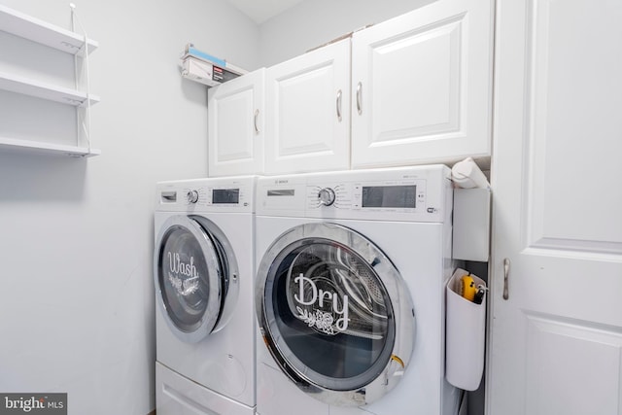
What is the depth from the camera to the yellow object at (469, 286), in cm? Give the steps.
Opposite edges: (469, 274), (469, 301)
Physical size across the view ≈ 8.5 cm
Size in pixels = 301 − 274 = 27 px
Focal length ≈ 280 px
Depth = focal length × physical size ÷ size in pixels = 280 × 8.5 ÷ 27 = 88.1 cm
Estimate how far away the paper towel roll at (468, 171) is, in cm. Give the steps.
Opposite edges: (450, 177), (487, 178)
Physical size across the view ≈ 11.1 cm
Size in pixels = √((487 − 450)² + (178 − 177)²) = 37 px
Depth = focal length × physical size ÷ size in pixels = 280 × 11.1 ÷ 37 = 84.0 cm
